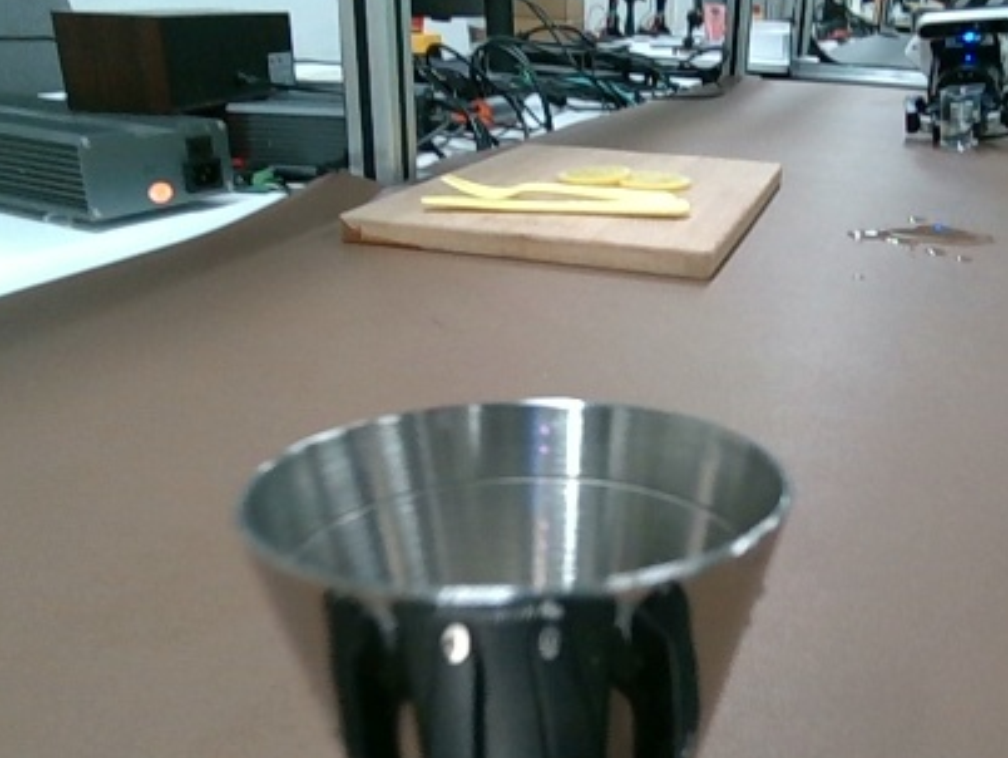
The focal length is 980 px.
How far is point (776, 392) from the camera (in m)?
0.415
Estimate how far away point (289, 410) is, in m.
0.379
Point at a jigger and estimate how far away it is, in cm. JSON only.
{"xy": [445, 593], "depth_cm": 7.7}
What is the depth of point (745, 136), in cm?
111.5
